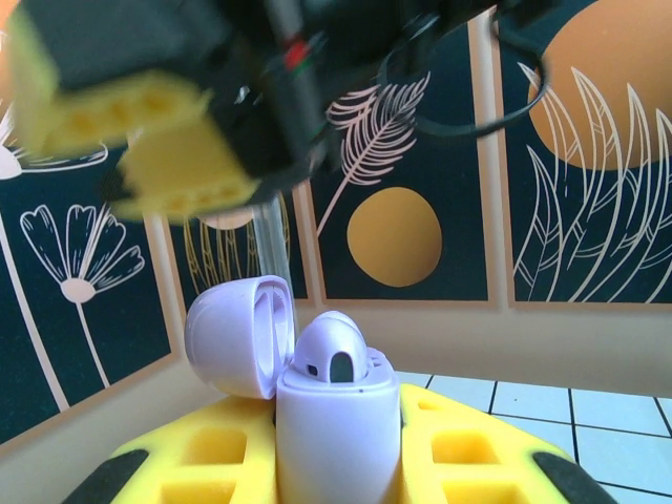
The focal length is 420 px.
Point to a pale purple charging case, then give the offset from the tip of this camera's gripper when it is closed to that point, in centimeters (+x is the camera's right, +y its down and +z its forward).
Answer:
[336,431], offset (-0.1, -0.9, -3.5)

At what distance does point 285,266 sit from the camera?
0.852m

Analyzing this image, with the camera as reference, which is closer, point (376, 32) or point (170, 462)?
point (170, 462)

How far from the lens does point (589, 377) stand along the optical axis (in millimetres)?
641

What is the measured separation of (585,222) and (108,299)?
2.231 feet

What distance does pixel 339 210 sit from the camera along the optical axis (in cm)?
78.2

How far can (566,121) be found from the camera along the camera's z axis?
590 mm

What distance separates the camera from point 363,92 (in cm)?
71.3

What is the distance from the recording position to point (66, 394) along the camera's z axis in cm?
49.3

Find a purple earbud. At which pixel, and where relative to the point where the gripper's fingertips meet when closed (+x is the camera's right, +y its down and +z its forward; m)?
[331, 356], offset (-0.002, -0.018, -0.029)

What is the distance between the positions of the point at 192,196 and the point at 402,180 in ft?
1.912

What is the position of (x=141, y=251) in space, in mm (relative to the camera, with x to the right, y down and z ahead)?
(-277, -4, 595)

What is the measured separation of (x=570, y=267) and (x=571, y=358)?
14.7cm

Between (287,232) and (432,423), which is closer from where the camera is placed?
(432,423)

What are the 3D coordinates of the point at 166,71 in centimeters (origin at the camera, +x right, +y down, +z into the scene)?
(-4.4, -4.8, 10.9)

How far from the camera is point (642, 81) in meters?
0.543

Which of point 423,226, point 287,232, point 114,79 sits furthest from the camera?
point 287,232

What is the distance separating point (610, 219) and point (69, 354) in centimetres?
74.4

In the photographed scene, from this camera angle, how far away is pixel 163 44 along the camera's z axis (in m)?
0.105
